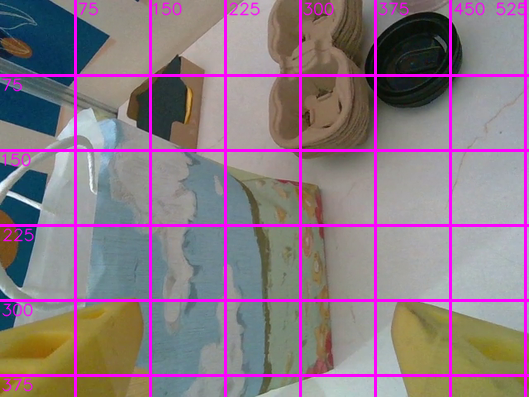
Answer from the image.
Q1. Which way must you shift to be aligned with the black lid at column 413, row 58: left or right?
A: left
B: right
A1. B

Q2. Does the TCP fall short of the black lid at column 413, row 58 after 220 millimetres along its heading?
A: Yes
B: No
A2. A

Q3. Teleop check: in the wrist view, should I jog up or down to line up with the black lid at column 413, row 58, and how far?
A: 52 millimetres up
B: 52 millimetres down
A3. A

